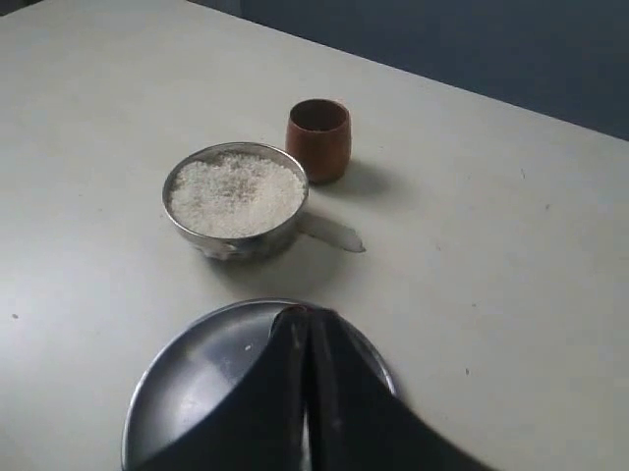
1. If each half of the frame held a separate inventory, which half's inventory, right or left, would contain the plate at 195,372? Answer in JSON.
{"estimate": "left"}
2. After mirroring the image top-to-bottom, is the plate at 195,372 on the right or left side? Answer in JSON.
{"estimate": "left"}
